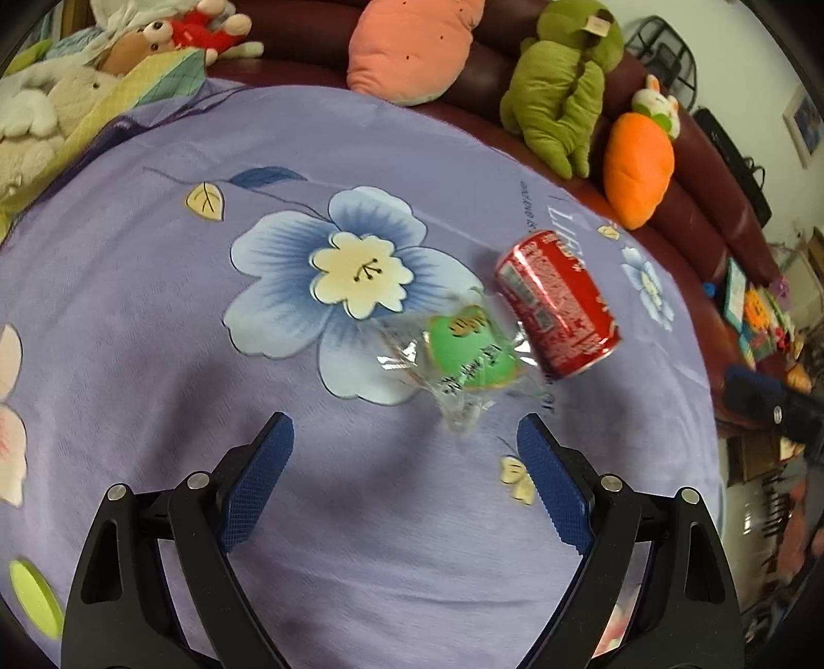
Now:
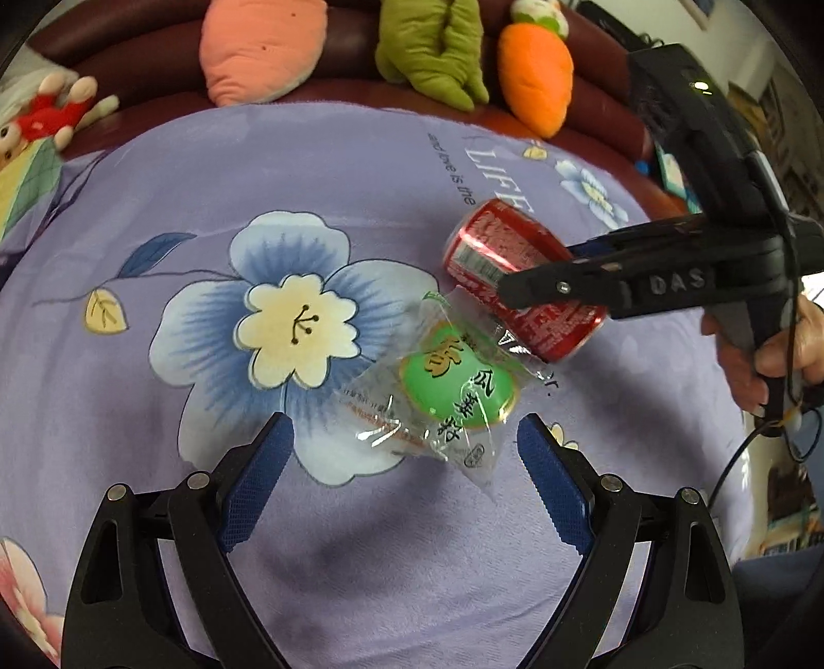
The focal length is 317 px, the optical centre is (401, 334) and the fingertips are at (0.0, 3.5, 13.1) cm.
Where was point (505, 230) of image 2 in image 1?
[543, 261]
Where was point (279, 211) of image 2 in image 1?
[379, 189]
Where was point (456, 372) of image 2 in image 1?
[473, 339]
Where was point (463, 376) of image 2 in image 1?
[477, 344]
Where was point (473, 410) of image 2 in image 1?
[475, 374]
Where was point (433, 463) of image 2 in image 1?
[427, 415]
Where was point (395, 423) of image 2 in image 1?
[409, 361]
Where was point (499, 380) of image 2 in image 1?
[505, 359]
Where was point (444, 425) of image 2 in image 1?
[447, 379]
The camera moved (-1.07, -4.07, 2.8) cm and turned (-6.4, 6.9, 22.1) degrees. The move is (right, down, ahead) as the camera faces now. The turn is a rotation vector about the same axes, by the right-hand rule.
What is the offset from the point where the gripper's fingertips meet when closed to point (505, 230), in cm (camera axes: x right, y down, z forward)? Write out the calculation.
Match in image 1: (543, 261)
Lens distortion: too large to triangulate
Depth ~ 16.1 cm
Right of the camera ~ 5.7 cm
Down from the camera ~ -5.7 cm
Offset = (right, down, depth) - fingertips = (5.7, -5.7, 16.1) - (0.0, 3.5, 13.1) = (5.7, -9.2, 3.0) cm
Between the fingers? no
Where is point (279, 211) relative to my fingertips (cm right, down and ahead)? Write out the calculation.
Match in image 1: (379, 189)
Lens distortion: noticeable, but triangulation still works here
Corrected for the turn = (379, 189) rotated by (6.4, -6.9, -22.1) degrees = (273, 169)
Parallax in y = 169 - 211 = -42 px
Pixels from centre = 169 - 334 = -165 px
Depth = (focal length * move down - pixels from centre * move ahead) / parallax = (317 * (-4.07) - (-165) * 2.8) / (-42) = (-1290.19 - (-462)) / (-42) = -828.19 / (-42) = 19.7 cm
Right of the camera ~ -8.5 cm
Down from the camera ~ -8.6 cm
Offset = (right, down, depth) - fingertips = (-8.5, -8.6, 19.7) - (0.0, 3.5, 13.1) = (-8.5, -12.1, 6.6) cm
Between the fingers? no
